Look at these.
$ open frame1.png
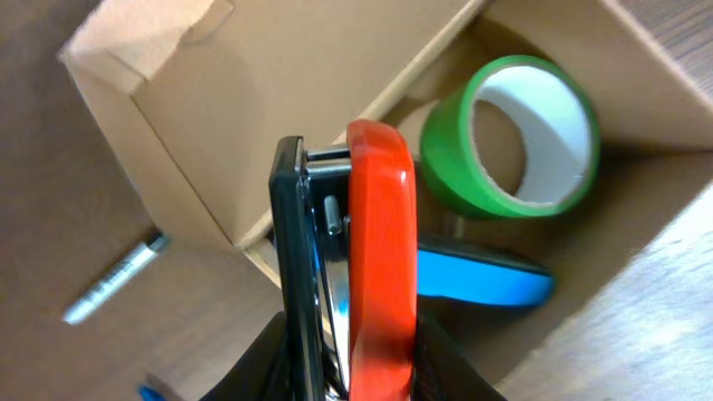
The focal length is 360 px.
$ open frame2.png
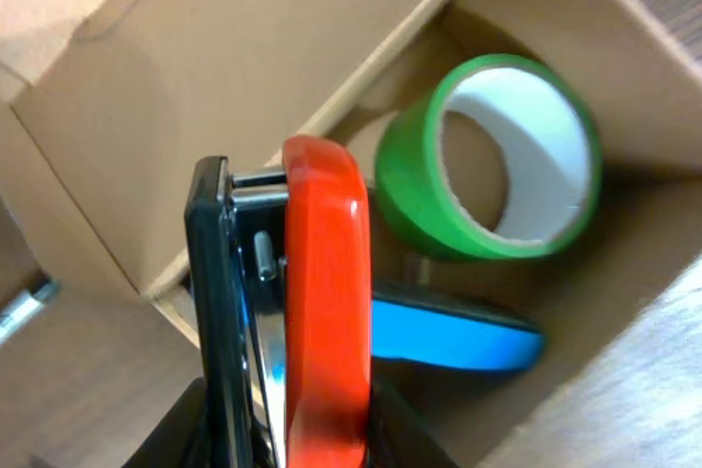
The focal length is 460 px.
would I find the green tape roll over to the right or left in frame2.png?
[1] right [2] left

[1]

